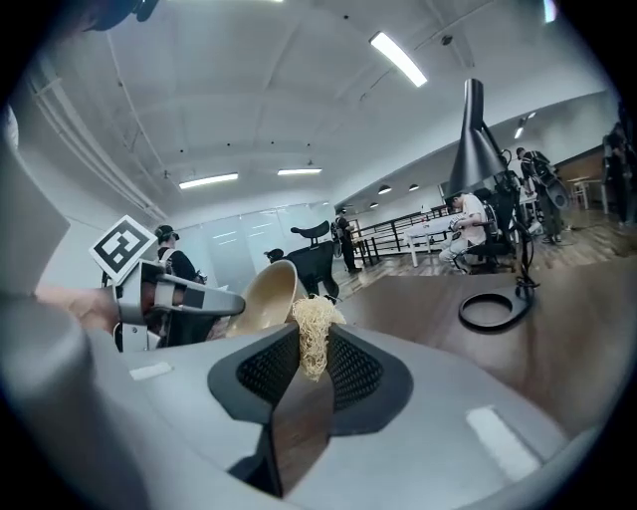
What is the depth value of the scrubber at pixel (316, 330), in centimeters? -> 9.1 centimeters.
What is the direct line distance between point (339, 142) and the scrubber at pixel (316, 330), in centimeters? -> 492.0 centimeters.
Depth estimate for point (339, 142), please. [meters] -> 3.800 meters.
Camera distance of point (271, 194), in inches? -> 165.6 inches.
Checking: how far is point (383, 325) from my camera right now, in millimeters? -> 344 millimeters.
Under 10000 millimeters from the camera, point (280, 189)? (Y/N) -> Y.
